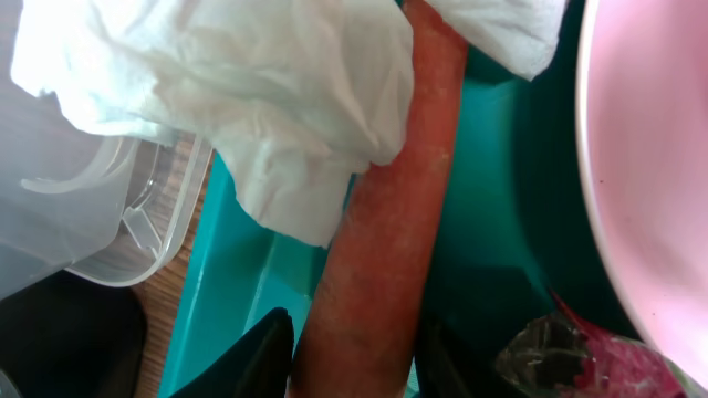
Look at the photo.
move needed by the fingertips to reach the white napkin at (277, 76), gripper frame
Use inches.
0.4 inches to the left, 2.6 inches up, 0.6 inches back

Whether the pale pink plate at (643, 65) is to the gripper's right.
yes

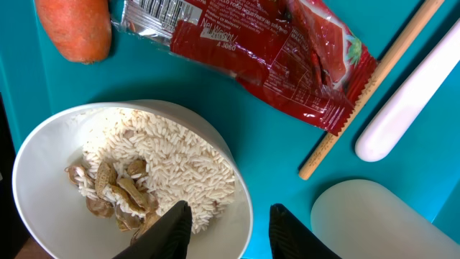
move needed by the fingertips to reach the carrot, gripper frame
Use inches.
2.6 inches to the left, 2.8 inches up, 1.6 inches forward

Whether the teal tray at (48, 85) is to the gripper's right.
no

